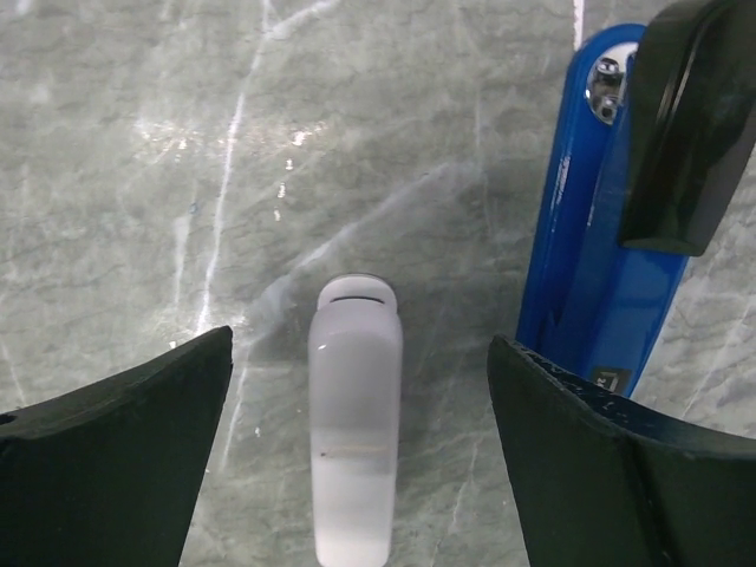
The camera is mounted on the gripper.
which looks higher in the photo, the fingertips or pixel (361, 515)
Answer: The fingertips.
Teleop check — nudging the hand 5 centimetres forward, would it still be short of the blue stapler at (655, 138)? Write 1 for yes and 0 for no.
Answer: 0
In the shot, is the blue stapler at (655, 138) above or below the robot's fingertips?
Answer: Above.
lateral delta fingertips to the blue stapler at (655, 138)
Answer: 7.7 centimetres to the right.
